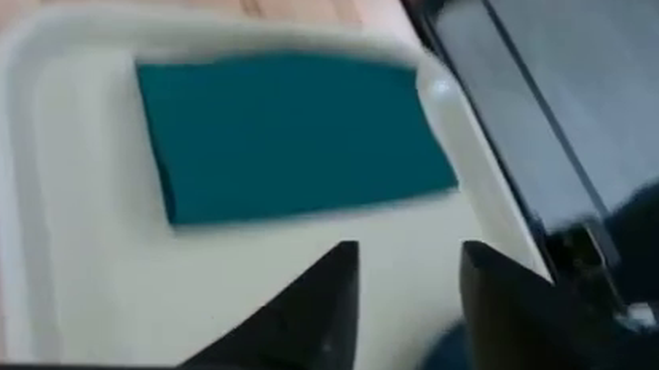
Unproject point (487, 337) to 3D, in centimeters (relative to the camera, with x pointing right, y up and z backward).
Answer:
(2.7, -2.6, -8.6)

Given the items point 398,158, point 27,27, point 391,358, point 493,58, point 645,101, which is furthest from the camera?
point 645,101

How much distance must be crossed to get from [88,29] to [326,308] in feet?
1.007

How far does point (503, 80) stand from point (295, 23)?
166.3 cm

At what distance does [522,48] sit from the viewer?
2.037m

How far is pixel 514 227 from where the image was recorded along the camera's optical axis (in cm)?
41.4

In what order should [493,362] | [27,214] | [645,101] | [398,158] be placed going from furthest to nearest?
1. [645,101]
2. [398,158]
3. [27,214]
4. [493,362]

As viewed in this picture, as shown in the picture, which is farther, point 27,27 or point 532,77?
point 532,77

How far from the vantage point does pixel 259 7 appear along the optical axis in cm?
42.2

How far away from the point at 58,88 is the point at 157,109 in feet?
0.179

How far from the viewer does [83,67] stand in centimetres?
31.2

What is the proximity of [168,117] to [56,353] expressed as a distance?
145mm

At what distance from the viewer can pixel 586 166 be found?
1.859 metres

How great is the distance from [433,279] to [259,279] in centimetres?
13.6

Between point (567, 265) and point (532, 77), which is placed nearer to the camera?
point (567, 265)

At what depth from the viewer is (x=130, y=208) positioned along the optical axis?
28.8 centimetres

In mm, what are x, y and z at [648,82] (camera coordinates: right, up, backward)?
(1538, 496, -2413)

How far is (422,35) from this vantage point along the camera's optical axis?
1.724 ft

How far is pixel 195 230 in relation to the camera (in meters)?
0.301

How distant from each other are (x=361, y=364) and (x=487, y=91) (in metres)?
1.683

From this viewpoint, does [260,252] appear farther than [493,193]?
No

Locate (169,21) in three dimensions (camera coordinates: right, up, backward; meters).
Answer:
(-0.105, 0.108, -0.342)

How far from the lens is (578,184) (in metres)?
1.843
